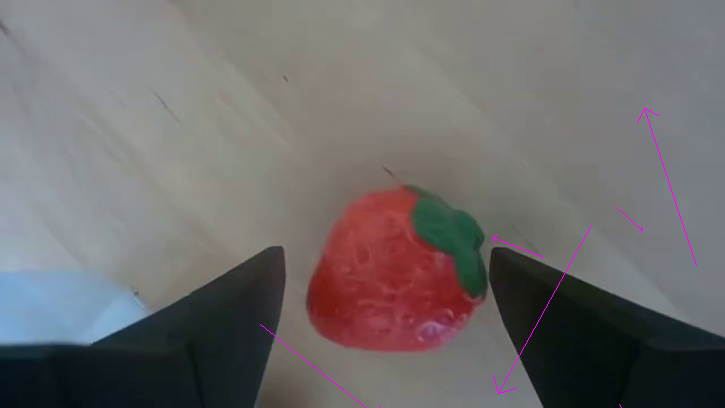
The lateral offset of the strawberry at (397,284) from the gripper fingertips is 0.3 centimeters left.
